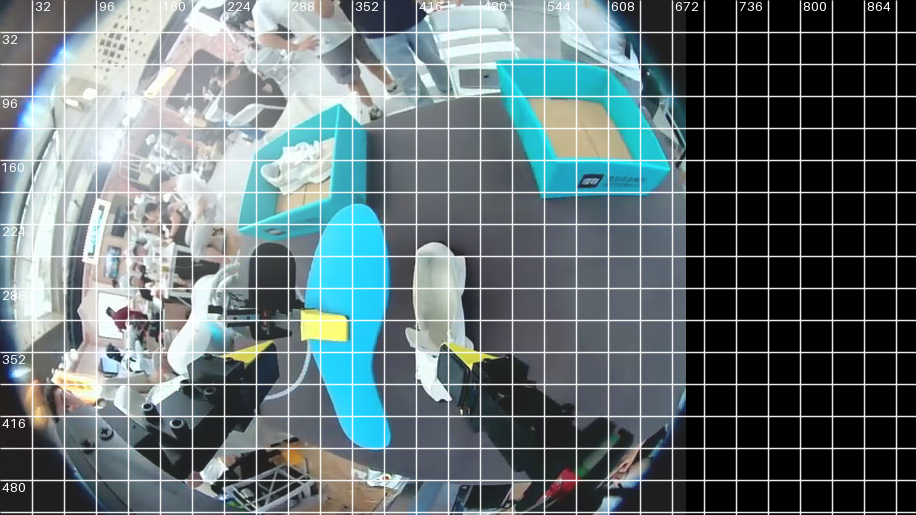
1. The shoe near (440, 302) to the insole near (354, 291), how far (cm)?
roughly 26.8 centimeters
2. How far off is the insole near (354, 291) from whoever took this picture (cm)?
roughly 18.4 centimeters
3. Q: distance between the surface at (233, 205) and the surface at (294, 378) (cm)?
roughly 289.6 centimeters
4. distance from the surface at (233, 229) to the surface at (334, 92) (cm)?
roughly 207.0 centimeters
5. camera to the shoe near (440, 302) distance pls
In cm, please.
roughly 39.7 centimeters
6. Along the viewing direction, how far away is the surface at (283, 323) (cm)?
roughly 19.9 centimeters
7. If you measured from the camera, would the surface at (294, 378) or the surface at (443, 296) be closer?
the surface at (443, 296)
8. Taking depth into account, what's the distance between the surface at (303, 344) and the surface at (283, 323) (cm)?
roughly 42.4 centimeters
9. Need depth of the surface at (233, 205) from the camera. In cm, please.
roughly 273.3 centimeters
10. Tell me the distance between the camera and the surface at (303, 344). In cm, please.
roughly 58.1 centimeters
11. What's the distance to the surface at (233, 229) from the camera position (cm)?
roughly 250.1 centimeters
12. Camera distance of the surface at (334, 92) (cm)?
roughly 206.8 centimeters
